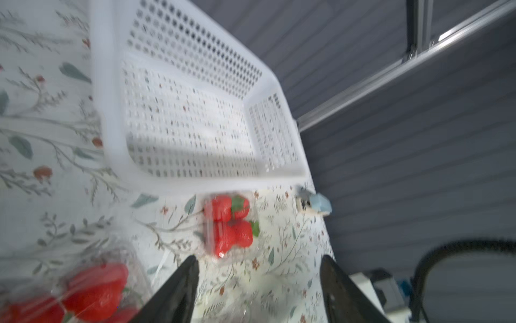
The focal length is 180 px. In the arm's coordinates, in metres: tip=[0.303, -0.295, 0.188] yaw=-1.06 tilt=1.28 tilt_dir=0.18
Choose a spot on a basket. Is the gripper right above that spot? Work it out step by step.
Basket: pixel (188, 124)
Where the gripper would land: (132, 287)
Offset right in the picture ≈ -0.002 m
Offset up in the picture ≈ 0.224 m
Picture right, in the arm's axes = (cos(yaw), sin(yaw)) = (cos(-1.06), sin(-1.06)) = (0.489, -0.872)
Picture up, in the arm's axes = (-sin(yaw), cos(yaw)) = (0.872, 0.489)
Move = offset right * picture right + offset up * picture up = -0.002 * (0.489, -0.872) + 0.224 * (0.872, 0.489) = (0.194, 0.111) m
Goal = tip + move = (0.303, -0.295) + (0.194, 0.111) = (0.497, -0.184) m
Distance to move = sqrt(0.194^2 + 0.111^2) = 0.224 m
Lined up (within 0.02 m)? 0.224 >= 0.02, so no
